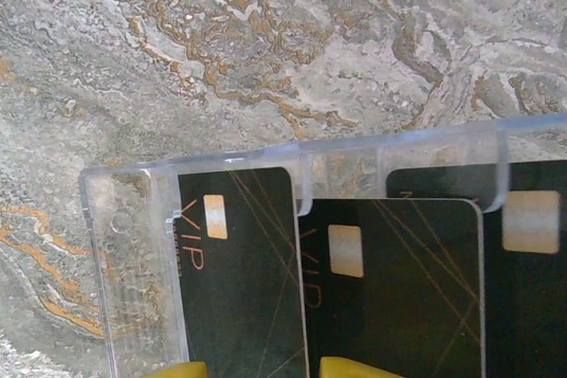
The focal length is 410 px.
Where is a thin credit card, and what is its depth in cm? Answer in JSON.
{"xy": [392, 265], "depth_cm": 7.9}
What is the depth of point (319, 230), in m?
0.090
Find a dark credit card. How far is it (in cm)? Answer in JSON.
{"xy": [541, 238], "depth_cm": 6.8}
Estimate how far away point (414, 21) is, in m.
0.159
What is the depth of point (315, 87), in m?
0.154
